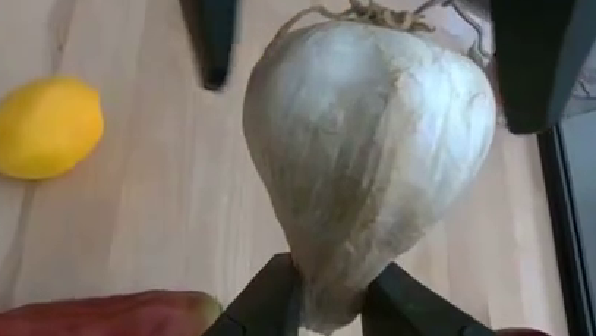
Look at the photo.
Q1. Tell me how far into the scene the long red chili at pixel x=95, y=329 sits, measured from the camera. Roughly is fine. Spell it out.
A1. Twenty-four centimetres.

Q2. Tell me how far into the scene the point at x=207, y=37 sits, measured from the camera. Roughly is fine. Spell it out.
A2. Eight centimetres.

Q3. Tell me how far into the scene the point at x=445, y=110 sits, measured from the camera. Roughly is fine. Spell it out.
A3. Seven centimetres.

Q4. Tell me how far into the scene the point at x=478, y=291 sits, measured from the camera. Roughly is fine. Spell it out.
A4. Forty-two centimetres.

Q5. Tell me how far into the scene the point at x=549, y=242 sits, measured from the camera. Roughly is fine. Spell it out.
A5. Fifty centimetres.

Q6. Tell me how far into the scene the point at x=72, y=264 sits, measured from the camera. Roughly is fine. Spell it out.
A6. Twenty-seven centimetres.

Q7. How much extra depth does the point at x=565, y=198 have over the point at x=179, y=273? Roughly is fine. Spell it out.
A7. Twenty-one centimetres.

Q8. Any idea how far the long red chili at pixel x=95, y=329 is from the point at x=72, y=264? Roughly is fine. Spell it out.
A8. Five centimetres.

